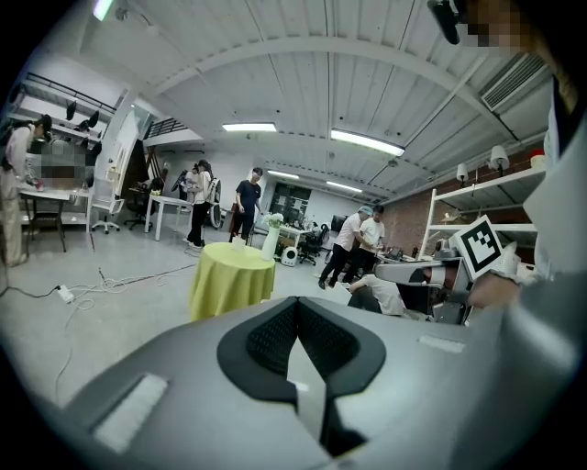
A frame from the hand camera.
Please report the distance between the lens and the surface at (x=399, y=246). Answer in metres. 3.045 metres from the camera.
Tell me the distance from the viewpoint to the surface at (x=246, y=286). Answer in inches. Estimated at 28.2 inches.
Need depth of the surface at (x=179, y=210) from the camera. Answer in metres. I'd estimate 2.619 metres.
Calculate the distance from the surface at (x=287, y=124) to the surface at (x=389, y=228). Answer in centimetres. I get 401.3 centimetres.
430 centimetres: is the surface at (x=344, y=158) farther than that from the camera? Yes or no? no
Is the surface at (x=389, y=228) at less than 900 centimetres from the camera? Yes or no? yes
